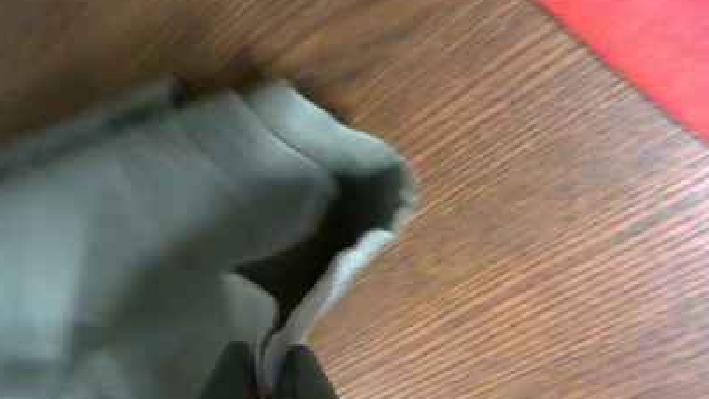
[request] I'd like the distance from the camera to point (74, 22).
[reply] 16.6 cm
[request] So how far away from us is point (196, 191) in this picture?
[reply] 17.0 cm
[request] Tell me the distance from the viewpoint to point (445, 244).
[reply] 16.9 cm
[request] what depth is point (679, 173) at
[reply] 15.2 cm
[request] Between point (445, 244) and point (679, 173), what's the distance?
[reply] 5.9 cm
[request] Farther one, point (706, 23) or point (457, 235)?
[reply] point (457, 235)
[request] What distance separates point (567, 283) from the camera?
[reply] 16.7 cm
